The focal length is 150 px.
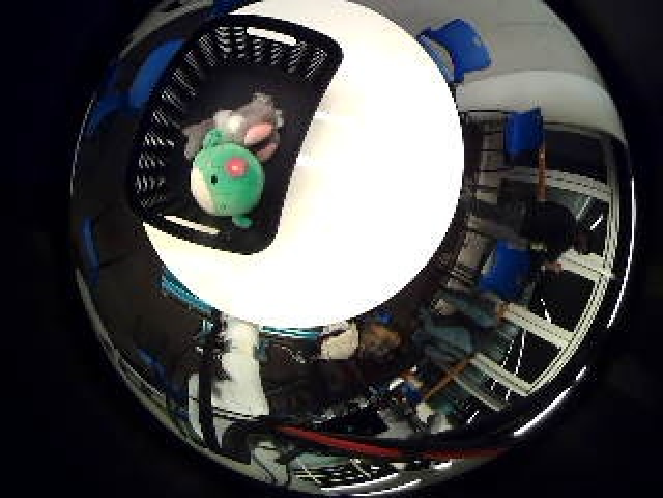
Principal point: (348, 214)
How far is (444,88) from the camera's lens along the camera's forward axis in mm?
431

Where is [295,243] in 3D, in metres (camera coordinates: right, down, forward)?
(-0.130, 0.074, 0.342)

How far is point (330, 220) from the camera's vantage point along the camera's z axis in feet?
1.21

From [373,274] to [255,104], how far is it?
517 millimetres

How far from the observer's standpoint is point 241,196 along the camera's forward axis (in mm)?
193

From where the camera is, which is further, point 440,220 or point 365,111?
point 440,220

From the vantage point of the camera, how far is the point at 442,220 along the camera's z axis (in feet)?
1.78

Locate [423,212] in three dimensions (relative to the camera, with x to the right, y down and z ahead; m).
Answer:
(0.246, 0.003, 0.491)

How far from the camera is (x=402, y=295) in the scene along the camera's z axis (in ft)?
5.52

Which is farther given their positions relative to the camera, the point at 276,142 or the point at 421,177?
the point at 421,177

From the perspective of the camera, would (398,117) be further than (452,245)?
No

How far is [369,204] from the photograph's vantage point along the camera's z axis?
1.321ft

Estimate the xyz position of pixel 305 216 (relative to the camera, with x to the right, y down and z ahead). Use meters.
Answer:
(-0.103, 0.011, 0.341)

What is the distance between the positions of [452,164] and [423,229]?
0.28m

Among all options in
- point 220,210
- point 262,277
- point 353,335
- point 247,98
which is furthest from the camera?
point 353,335

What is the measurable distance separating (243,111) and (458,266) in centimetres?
274.2

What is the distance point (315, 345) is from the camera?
3.370 ft

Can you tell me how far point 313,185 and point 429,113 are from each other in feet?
1.48

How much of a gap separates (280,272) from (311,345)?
120.1 cm

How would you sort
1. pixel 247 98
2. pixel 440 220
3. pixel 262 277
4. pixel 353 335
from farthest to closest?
pixel 353 335, pixel 440 220, pixel 262 277, pixel 247 98

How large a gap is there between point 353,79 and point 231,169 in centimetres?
35.5

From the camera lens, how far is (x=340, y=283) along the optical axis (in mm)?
415

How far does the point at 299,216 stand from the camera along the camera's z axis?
33.5cm
